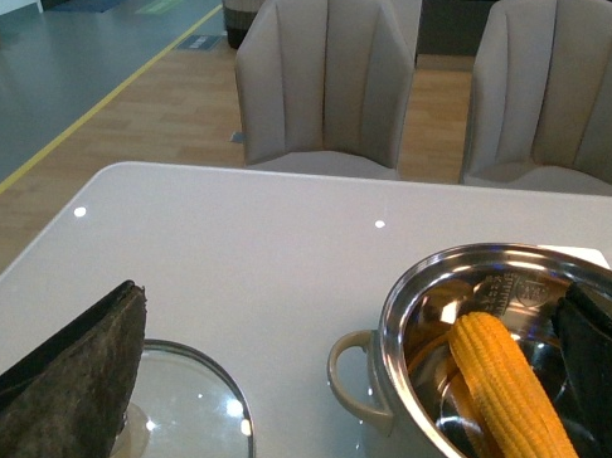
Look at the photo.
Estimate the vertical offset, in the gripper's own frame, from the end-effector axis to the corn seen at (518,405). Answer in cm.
23.9 cm down

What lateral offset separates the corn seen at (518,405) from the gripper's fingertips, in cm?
14.5 cm right

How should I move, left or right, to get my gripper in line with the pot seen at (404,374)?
Right

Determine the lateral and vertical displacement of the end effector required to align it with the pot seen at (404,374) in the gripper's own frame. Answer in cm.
5.9 cm right and 19.8 cm down

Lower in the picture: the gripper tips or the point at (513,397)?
The point at (513,397)

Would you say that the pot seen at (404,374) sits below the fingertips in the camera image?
Yes

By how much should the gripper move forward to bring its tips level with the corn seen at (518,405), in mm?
Approx. 154 mm

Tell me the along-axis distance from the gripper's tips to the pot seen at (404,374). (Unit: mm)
Approx. 148 mm

